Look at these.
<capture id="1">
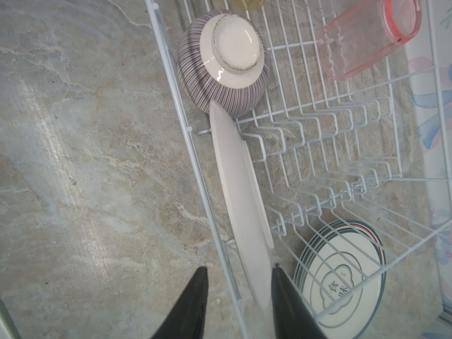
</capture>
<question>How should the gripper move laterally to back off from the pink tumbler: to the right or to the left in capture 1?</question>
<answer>Left</answer>
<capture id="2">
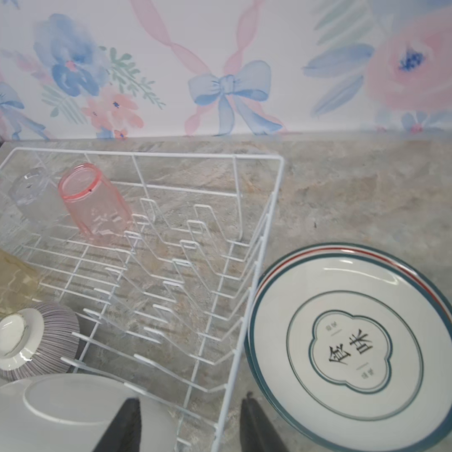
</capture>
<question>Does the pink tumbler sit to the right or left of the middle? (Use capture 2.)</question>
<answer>Left</answer>
